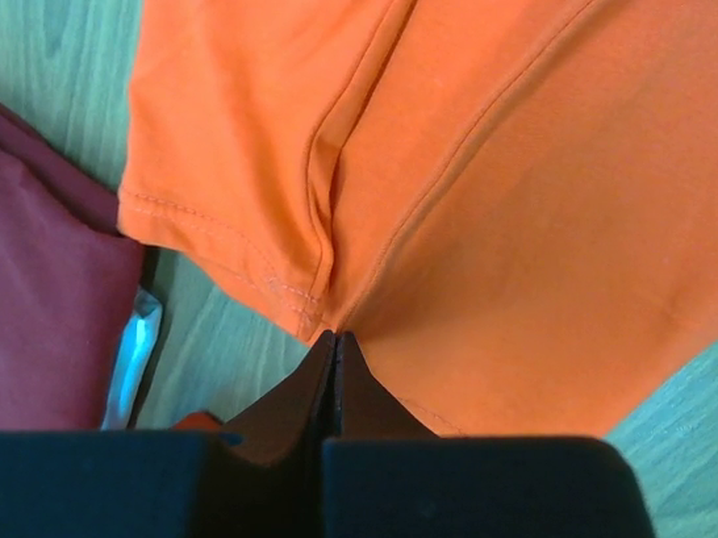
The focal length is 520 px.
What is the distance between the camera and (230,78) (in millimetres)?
179

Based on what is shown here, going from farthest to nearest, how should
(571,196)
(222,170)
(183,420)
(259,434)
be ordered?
(183,420), (222,170), (571,196), (259,434)

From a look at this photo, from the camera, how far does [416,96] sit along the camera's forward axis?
163mm

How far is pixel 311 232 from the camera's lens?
186mm

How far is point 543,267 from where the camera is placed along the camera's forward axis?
6.49 inches

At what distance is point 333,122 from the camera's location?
0.170 metres

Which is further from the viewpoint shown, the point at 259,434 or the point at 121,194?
the point at 121,194

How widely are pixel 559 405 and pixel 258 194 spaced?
0.129 m

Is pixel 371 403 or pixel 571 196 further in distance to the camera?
pixel 571 196

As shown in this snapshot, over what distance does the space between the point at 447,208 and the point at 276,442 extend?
0.116m

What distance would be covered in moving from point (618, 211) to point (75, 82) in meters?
0.228

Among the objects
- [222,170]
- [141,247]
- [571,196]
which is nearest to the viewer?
[571,196]

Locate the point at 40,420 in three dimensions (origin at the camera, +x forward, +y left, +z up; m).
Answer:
(0.250, 0.157, -0.075)

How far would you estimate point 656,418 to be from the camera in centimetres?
17.0

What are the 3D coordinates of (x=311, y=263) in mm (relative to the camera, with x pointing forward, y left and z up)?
(189, 18, 2)

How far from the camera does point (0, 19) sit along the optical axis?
23.6cm

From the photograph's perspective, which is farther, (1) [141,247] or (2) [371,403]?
(1) [141,247]

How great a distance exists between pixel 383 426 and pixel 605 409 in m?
0.122

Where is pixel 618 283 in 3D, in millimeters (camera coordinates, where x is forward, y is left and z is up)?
(156, -79, -4)

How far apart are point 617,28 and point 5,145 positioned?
0.806 ft

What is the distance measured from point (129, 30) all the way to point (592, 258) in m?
0.194

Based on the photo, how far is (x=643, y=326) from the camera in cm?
15.6

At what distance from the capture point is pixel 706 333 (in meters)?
0.150
